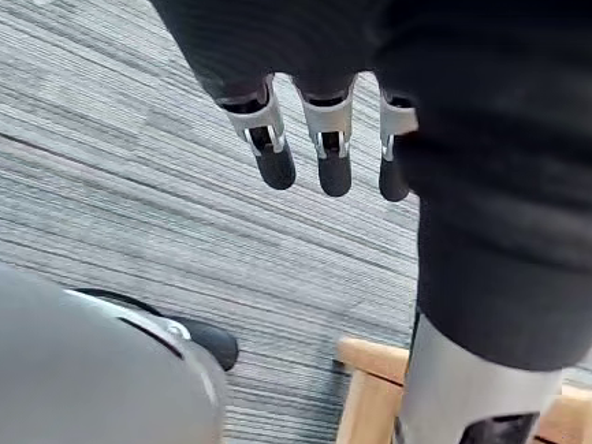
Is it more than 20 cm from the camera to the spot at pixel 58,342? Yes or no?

No

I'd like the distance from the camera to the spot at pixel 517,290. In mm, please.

The camera is 53 mm from the spot at pixel 517,290.

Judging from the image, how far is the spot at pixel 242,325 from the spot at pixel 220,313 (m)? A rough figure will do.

The distance is about 0.03 m.

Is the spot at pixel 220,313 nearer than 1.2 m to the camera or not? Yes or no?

Yes

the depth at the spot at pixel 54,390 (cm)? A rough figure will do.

13 cm or so.

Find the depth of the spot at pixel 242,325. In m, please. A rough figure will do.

Roughly 0.57 m from the viewpoint.

